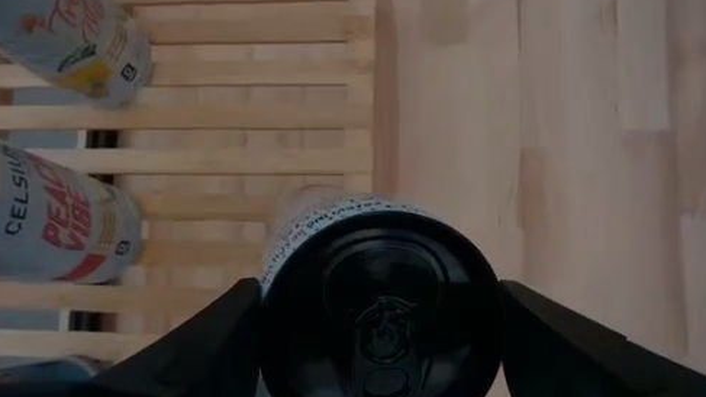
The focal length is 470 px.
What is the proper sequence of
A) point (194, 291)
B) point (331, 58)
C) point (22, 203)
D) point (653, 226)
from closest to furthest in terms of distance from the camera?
1. point (22, 203)
2. point (194, 291)
3. point (331, 58)
4. point (653, 226)

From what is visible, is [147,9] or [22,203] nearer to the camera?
[22,203]

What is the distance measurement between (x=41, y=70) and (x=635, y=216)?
44.6 centimetres

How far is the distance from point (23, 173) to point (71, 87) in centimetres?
8.9

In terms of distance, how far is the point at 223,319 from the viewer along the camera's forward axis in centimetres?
7.9

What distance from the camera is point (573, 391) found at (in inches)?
2.89

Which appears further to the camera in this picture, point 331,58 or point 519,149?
point 519,149

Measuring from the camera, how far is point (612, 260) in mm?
407

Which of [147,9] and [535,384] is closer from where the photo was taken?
[535,384]

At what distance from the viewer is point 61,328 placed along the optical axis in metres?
0.245

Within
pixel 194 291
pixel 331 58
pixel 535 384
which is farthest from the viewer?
pixel 331 58

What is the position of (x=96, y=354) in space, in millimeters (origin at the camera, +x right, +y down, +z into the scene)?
(-135, 82, 239)

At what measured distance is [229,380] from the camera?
0.071 metres

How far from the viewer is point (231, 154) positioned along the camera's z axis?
0.864ft

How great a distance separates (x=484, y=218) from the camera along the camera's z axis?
419 mm

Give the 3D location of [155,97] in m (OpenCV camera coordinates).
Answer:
(-0.115, -0.058, 0.274)

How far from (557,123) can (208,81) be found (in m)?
0.313

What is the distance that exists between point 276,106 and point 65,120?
0.124m

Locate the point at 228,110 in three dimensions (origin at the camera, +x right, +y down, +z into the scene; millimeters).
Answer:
(-71, -50, 269)

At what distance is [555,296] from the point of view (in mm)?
403

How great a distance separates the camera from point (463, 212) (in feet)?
1.379

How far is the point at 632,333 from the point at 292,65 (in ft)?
1.165

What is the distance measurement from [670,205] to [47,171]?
0.462 meters
